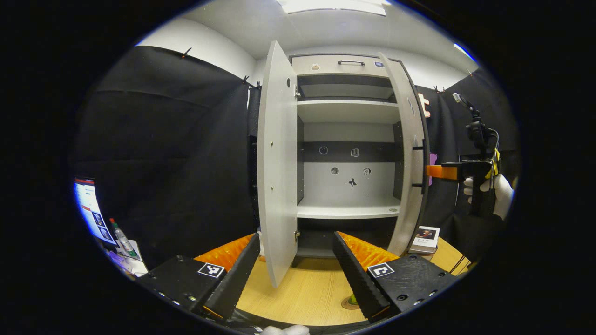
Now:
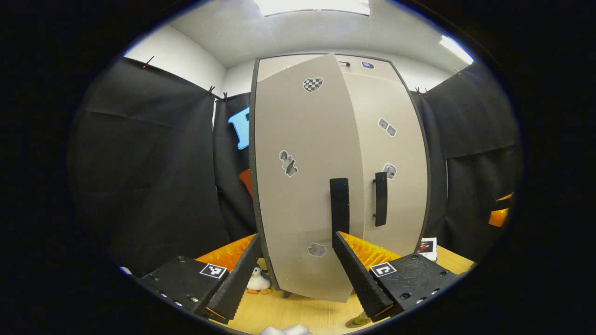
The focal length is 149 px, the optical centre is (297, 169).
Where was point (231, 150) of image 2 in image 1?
hidden
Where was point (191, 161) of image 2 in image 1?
[226, 138]
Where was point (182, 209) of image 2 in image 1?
[214, 179]
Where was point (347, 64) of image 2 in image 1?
[362, 64]
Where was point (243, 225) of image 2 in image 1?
hidden
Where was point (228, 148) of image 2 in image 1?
hidden
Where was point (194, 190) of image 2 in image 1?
[227, 163]
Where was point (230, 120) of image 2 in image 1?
hidden
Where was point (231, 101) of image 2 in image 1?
hidden
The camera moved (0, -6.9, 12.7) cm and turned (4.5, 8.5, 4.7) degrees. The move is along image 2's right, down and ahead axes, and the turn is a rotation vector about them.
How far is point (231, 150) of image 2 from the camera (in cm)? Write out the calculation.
In image 1: hidden, so can't triangulate
Depth by eye: about 92.1 cm
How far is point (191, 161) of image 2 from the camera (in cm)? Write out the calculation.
In image 1: (226, 138)
Lens distortion: too large to triangulate
Depth by eye: about 69.7 cm
